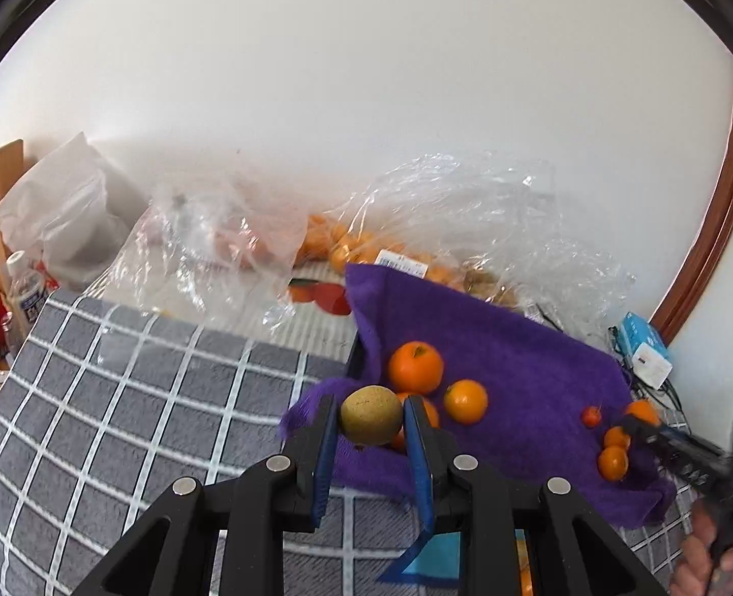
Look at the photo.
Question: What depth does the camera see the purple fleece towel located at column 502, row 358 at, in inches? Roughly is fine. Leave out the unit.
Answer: 12

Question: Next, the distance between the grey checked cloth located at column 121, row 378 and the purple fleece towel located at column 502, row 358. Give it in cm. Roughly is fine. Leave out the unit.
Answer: 34

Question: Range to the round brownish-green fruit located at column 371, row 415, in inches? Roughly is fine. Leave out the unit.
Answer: 4

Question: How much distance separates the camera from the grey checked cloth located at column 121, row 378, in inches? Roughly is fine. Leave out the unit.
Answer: 7

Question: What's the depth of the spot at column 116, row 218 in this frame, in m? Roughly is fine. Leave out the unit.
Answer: 0.35

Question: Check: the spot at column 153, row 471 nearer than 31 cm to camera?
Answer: Yes.

